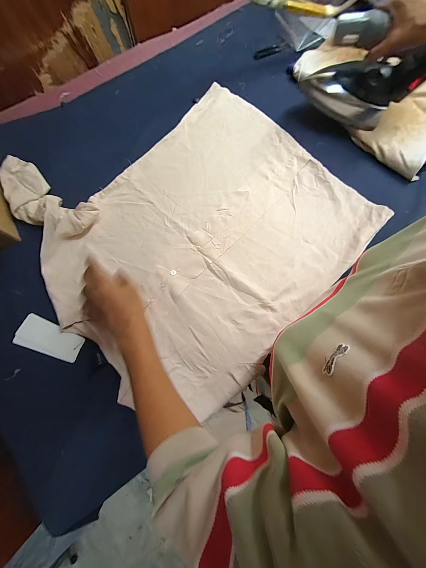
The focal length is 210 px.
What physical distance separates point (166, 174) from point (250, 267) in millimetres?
282

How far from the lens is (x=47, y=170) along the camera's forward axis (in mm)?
537

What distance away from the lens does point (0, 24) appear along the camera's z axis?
40.6 centimetres

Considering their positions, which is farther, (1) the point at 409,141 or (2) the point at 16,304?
(1) the point at 409,141

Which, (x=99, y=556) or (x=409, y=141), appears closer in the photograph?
(x=409, y=141)

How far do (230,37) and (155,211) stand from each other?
21.03 inches

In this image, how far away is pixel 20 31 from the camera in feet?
1.400

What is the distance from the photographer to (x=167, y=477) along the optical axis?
19.4 centimetres

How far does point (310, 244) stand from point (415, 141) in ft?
1.109

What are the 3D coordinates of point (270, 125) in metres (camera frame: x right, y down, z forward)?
(0.137, -0.379, 0.501)

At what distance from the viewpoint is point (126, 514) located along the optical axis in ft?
3.592

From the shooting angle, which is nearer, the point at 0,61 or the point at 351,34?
the point at 351,34

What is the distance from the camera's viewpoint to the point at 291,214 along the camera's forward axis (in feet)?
1.485

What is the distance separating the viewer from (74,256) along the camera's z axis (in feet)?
1.379

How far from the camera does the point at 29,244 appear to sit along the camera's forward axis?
1.432 feet

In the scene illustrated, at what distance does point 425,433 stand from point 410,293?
0.115 meters

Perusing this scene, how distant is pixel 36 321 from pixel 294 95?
764mm

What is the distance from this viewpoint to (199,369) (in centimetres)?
38.0

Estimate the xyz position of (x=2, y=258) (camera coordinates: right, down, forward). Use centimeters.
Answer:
(-40.5, -4.9, 40.3)

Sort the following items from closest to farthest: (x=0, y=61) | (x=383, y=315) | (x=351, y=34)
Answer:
(x=383, y=315)
(x=351, y=34)
(x=0, y=61)

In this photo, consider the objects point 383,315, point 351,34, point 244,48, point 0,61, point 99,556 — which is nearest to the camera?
point 383,315

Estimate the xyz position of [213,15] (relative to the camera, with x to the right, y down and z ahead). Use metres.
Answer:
(0.001, -0.739, 0.577)

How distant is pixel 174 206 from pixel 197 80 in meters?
0.380
